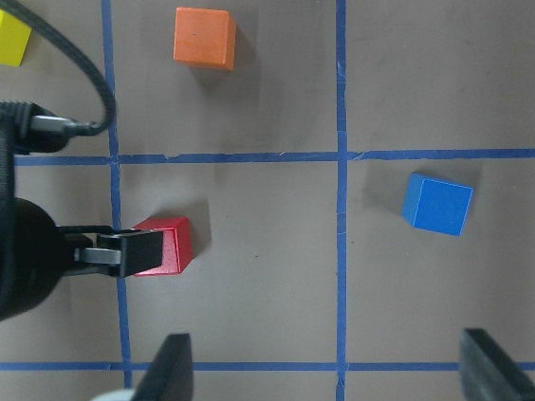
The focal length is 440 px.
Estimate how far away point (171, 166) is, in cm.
47.7
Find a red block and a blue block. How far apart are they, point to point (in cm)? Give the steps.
Red block: at (177, 257), depth ≈ 43.8 cm
Blue block: at (436, 203), depth ≈ 42.2 cm
Difference across the image ≈ 25.7 cm
Depth difference = 43.8 − 42.2 = 1.6 cm
Distance = √(difference across the image² + depth difference²) = √(25.7² + 1.6²) = 25.7 cm
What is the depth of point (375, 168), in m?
0.470
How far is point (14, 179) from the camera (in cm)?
25.1
